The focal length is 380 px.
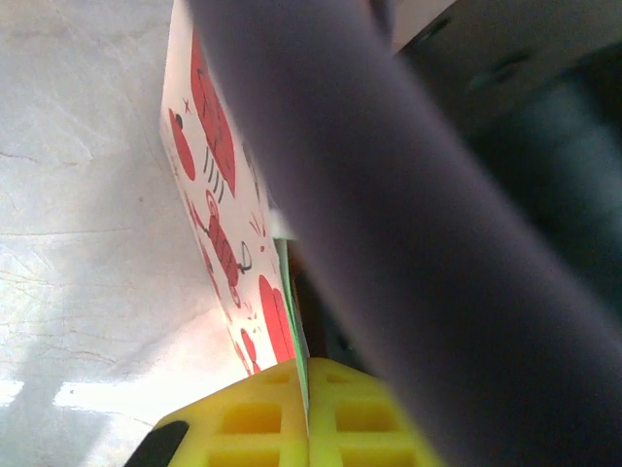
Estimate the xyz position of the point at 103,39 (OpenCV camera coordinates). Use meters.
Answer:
(-0.148, -0.143, 0.277)

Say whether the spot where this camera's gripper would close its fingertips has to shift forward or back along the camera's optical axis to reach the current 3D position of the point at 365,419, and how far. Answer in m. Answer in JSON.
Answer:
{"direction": "back", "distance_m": 0.021}

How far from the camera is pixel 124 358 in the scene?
0.927ft

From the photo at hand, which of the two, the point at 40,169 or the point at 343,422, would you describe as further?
the point at 40,169

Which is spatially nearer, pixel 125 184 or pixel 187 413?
pixel 187 413

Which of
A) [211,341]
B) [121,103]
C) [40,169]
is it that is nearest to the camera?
[40,169]

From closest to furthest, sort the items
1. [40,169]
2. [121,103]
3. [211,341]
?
[40,169] → [121,103] → [211,341]

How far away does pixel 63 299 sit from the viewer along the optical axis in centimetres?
26.7

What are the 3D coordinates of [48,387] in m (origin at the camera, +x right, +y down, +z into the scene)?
(-0.179, 0.106, 0.263)

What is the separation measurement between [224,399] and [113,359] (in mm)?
252

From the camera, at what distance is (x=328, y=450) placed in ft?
0.18

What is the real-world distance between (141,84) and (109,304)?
0.546 ft

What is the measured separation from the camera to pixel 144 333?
28.8cm

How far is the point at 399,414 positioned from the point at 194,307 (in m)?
0.26

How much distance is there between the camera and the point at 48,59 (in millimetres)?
263

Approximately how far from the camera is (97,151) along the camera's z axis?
275 mm

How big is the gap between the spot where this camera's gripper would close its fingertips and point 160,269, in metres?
0.23

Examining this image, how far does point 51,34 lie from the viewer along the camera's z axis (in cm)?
26.3

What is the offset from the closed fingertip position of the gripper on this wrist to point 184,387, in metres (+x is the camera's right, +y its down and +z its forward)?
(-0.097, 0.086, 0.207)

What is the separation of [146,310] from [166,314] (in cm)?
1.5

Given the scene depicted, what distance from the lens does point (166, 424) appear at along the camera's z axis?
0.205 feet

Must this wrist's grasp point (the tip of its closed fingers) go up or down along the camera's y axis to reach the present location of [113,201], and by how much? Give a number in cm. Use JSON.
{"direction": "up", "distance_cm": 5.9}

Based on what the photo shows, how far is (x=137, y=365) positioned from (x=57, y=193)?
0.451 feet

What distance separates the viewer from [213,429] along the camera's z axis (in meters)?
0.06

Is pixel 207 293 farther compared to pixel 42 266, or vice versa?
pixel 207 293

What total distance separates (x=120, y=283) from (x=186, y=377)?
0.09 m

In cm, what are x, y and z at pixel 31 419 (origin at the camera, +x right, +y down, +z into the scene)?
(-18.8, 12.7, 25.9)
